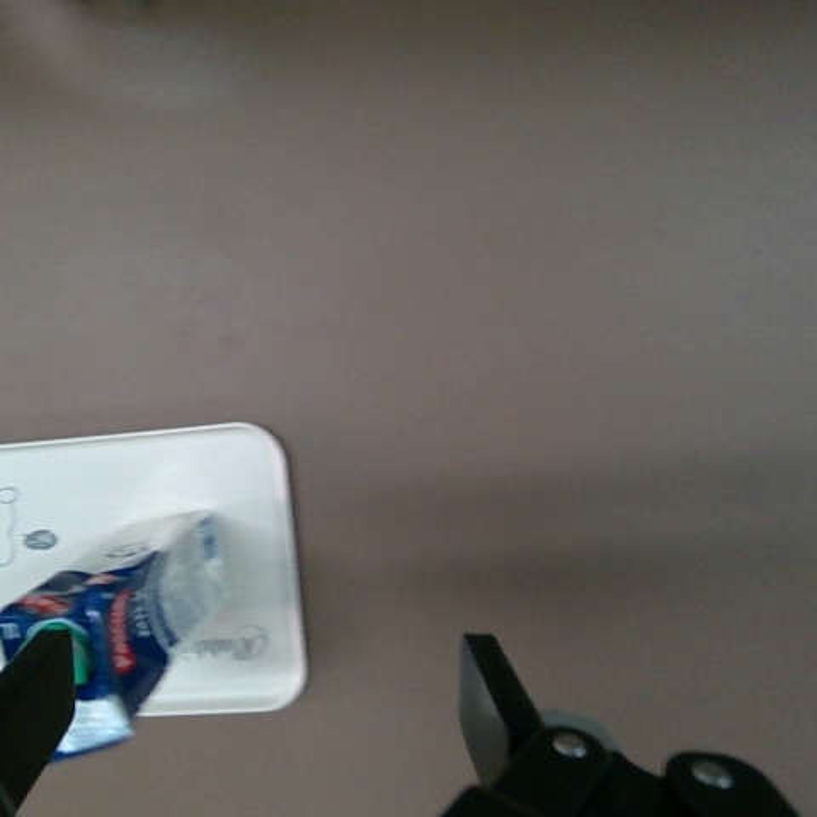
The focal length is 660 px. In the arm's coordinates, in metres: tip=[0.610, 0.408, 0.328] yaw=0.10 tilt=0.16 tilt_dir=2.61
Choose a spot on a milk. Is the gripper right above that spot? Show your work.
Milk: at (111, 632)
Spot straight below the gripper: (355, 479)
Error right in the image ≈ -0.110 m
Error up in the image ≈ -0.051 m
Image right, in the arm's axes = (cos(yaw), sin(yaw)) = (cos(0.10), sin(0.10)) = (0.995, 0.100)
Image up, in the arm's axes = (-sin(yaw), cos(yaw)) = (-0.100, 0.995)
Move = error right * image right + error up * image up = -0.110 * (0.995, 0.100) + (-0.051) * (-0.100, 0.995) = (-0.104, -0.062) m
New position = tip + move = (0.610, 0.408) + (-0.104, -0.062) = (0.506, 0.346) m
Length of the move = sqrt((-0.104)^2 + (-0.062)^2) = 0.121 m
Lined up (within 0.02 m)? 0.121 >= 0.02, so no
